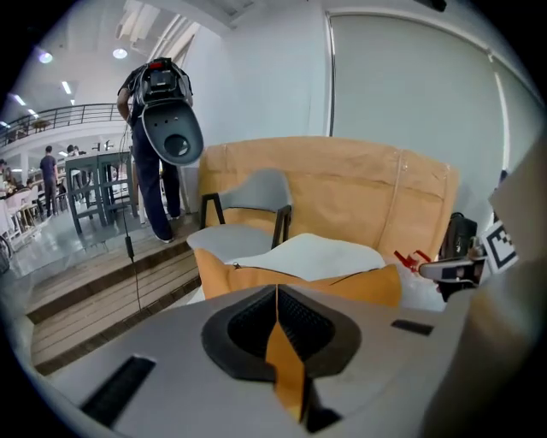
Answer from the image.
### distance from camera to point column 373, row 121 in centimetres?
61.9 cm

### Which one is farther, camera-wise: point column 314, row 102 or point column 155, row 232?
Point column 155, row 232

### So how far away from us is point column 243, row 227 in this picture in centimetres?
74.9 cm

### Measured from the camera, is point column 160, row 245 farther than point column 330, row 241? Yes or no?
Yes

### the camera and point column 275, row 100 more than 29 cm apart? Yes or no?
Yes

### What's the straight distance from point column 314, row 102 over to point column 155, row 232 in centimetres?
146.5 cm

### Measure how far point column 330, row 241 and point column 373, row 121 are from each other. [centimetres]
92.2 cm

